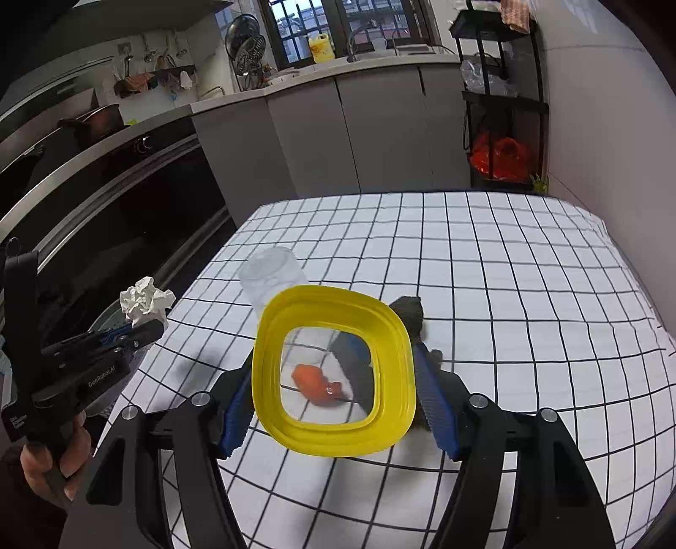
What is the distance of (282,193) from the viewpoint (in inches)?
47.30

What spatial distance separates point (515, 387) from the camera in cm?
16.7

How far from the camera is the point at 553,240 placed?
0.28 metres

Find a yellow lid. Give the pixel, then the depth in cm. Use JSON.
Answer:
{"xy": [330, 435], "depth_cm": 9.4}

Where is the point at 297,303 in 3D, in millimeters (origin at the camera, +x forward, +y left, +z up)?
(106, 17, -6)

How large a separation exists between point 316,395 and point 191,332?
0.704 ft

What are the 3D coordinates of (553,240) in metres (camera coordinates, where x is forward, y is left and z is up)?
(0.276, -0.309, 0.069)

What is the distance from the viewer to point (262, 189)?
1049 millimetres

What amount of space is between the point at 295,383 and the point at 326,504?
0.372 ft

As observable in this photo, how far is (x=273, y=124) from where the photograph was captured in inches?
41.51

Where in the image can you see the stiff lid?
(334, 372)

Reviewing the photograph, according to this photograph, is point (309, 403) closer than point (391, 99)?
Yes

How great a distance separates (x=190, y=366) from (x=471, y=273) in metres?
0.35

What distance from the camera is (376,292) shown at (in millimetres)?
286

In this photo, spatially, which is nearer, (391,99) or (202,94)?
(391,99)

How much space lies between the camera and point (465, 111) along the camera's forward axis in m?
0.79

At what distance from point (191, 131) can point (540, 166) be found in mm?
1125

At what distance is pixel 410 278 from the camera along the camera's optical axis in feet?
0.95

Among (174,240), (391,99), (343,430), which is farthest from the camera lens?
(391,99)
